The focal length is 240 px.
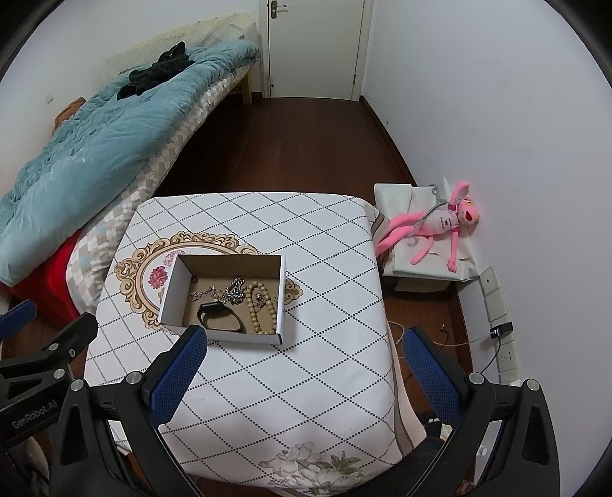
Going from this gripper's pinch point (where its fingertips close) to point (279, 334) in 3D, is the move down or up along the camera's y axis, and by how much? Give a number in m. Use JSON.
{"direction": "down", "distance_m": 0.061}

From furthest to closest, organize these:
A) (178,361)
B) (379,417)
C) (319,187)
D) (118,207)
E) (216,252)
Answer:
(319,187), (118,207), (216,252), (379,417), (178,361)

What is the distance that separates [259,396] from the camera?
1.008 ft

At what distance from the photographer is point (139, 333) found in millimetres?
340

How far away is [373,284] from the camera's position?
0.411 meters

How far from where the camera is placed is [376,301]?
1.293ft

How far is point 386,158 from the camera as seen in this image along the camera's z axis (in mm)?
1404

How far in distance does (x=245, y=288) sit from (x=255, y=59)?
1941 millimetres

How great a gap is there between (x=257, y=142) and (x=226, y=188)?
0.487m

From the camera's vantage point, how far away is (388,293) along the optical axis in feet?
2.904

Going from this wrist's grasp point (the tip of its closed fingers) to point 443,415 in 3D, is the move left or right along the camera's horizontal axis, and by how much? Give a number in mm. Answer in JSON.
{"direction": "right", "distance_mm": 51}

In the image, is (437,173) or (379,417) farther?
(437,173)

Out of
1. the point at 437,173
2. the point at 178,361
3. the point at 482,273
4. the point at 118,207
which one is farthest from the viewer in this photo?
the point at 437,173

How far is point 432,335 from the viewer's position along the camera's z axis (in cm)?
79.4

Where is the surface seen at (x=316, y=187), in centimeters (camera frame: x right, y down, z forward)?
(6.7, -38.2, 120.8)

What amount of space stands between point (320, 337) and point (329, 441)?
17.1cm

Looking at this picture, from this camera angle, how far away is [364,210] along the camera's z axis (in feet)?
1.679

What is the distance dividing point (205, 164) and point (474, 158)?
142.5 cm

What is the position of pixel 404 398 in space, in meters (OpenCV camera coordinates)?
(0.180, 0.251, 0.345)

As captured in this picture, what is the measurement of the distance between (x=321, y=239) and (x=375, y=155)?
48.87 inches

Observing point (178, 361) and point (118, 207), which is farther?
point (118, 207)

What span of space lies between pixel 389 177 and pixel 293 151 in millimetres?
621

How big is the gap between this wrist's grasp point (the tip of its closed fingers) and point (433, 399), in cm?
7.9

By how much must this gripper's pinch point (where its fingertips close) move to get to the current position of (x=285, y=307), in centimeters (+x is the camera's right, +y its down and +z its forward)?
(-3.1, 4.3, 25.7)

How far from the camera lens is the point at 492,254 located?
60.0cm

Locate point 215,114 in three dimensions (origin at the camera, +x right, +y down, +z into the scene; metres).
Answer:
(-0.791, -1.302, 1.715)
